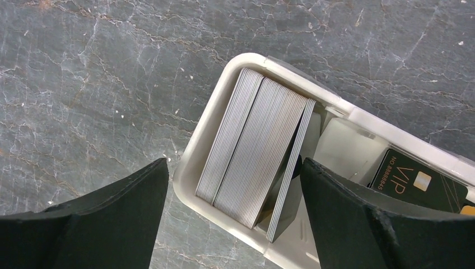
**Question:** Is the gripper currently to the right of the black VIP card at (406, 180), so that it must move left?
**Answer:** no

